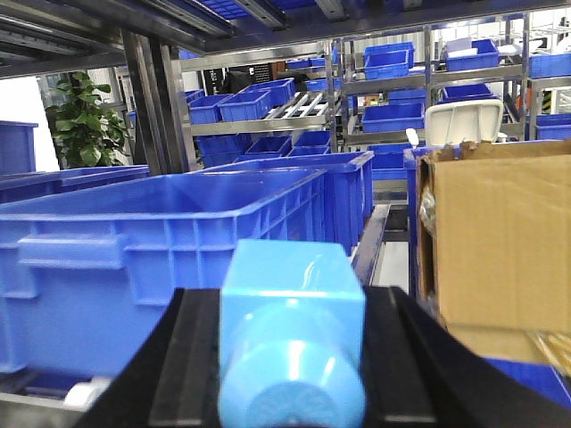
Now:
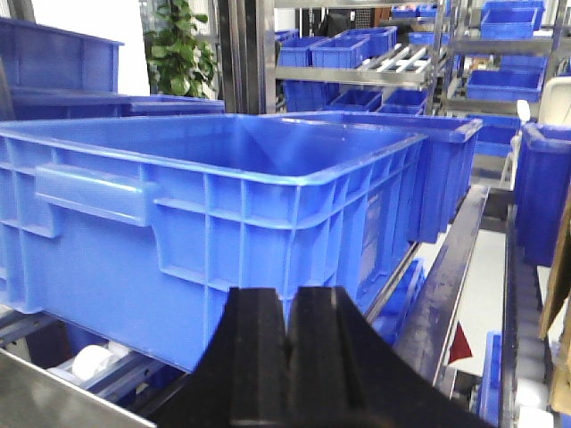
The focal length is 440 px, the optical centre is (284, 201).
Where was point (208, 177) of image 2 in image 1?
[167, 222]
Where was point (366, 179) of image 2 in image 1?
[282, 208]
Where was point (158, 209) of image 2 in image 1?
[128, 254]
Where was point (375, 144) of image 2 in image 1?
[287, 182]
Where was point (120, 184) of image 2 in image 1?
[96, 239]
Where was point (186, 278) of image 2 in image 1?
[158, 303]
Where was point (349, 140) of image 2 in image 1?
[266, 182]
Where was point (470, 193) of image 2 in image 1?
[375, 212]
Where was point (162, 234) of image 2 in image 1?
[134, 272]
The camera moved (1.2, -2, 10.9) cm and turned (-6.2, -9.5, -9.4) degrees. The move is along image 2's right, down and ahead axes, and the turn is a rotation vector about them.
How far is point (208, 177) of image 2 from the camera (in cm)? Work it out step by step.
Same point in image 1: (167, 222)
Lens distortion: small
With the camera's turn undone = (167, 222) rotated by (6.2, 9.5, 9.4) degrees = (244, 162)
Shift in x = 244 - 208 = 36 px
Pixels from centre = 244 - 284 = -40 px
Depth = (focal length · move right - pixels from centre · move ahead) / shift = (440 · 1.2 - (-40) · 10.9) / 36 = (528 - (-436)) / 36 = 964 / 36 = 26.8 cm
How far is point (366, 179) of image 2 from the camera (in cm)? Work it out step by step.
Same point in image 1: (282, 208)
Lens distortion: small
With the camera's turn undone = (282, 208) rotated by (6.2, 9.5, 9.4) degrees = (358, 166)
Shift in y = 166 - 179 = -13 px
Pixels from centre = 166 - 201 = -35 px
Depth = (focal length · move down - pixels from centre · move ahead) / shift = (440 · (-2) - (-35) · 10.9) / (-13) = (-880 - (-381.5)) / (-13) = -498.5 / (-13) = 38.3 cm
